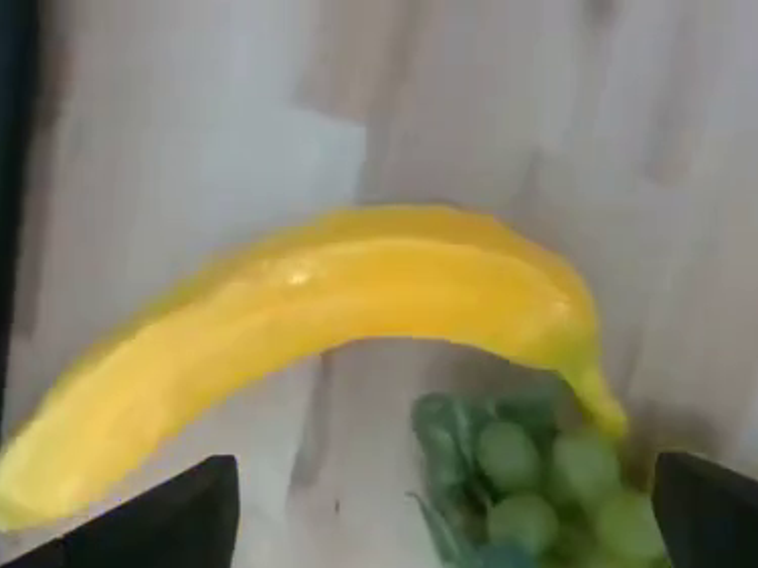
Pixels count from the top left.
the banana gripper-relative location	Left: 0.4 inches; up: 0.9 inches; forward: 2.6 inches.
